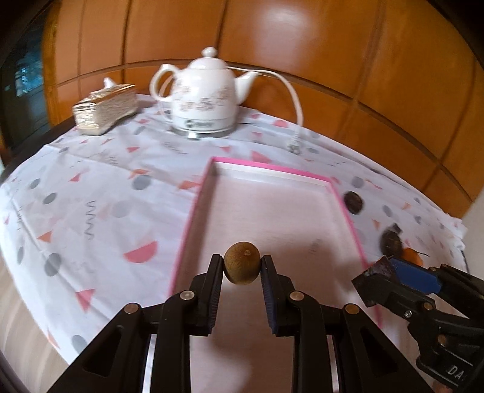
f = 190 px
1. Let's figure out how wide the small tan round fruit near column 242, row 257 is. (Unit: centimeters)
2.3 centimeters.
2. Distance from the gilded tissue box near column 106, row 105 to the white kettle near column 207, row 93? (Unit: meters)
0.276 meters.
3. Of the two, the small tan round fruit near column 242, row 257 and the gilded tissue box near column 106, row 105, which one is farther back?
The gilded tissue box.
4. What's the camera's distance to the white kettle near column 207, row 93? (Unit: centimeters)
29.7 centimeters.
